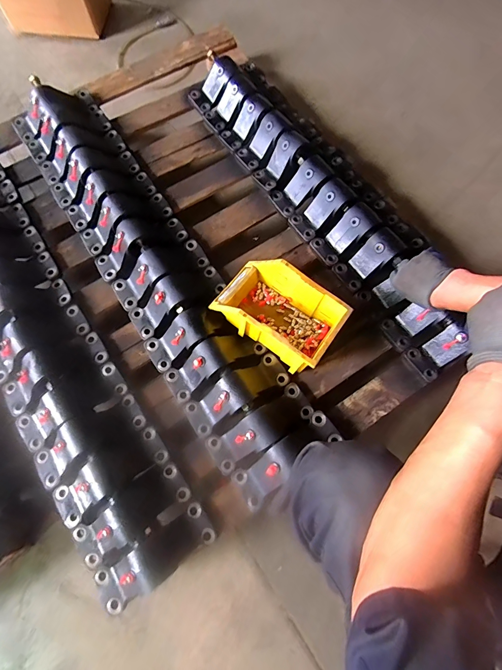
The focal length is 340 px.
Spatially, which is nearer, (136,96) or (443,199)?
(443,199)

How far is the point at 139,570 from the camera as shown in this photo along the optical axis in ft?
1.856

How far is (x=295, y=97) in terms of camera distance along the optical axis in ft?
3.550

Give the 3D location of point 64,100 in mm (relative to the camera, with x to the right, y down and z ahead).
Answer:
(-499, -627, 914)

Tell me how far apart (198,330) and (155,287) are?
0.149 metres

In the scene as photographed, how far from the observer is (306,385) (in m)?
0.733

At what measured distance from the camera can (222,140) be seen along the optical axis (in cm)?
93.5

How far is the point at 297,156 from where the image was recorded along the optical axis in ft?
2.715

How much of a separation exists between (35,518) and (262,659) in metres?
0.581

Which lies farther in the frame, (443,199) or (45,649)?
(443,199)

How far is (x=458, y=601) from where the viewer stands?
0.839 ft

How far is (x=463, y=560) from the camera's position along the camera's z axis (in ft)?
0.876

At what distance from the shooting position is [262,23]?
129.0 cm

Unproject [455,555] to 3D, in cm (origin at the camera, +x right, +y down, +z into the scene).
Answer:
(16.1, 17.3, 26.9)

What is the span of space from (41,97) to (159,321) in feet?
2.218

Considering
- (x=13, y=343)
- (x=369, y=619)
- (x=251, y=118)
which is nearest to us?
(x=369, y=619)

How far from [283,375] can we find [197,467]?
0.255 meters

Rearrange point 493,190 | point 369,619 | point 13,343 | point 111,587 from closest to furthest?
point 369,619 → point 111,587 → point 13,343 → point 493,190

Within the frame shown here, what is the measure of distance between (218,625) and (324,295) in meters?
0.726

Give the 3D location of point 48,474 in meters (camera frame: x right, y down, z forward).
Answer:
(-0.402, 0.275, 0.676)

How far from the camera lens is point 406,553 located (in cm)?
27.7

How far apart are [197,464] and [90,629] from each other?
434 millimetres

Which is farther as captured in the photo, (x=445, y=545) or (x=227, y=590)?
(x=227, y=590)
